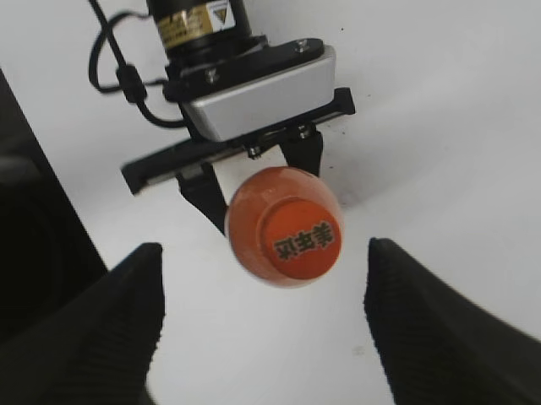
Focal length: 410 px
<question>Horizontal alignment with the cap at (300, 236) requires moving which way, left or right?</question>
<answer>Right, no doubt.</answer>
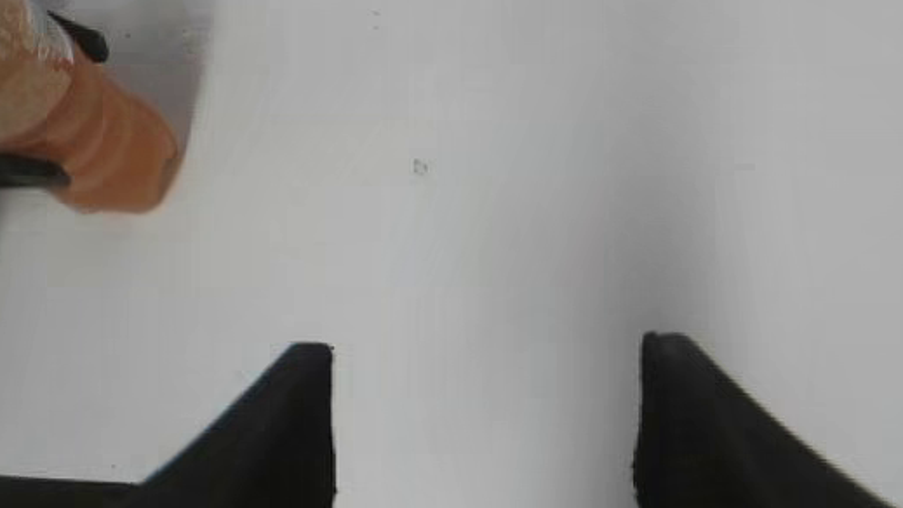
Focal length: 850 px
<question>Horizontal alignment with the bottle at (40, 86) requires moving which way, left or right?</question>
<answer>Left, no doubt.</answer>
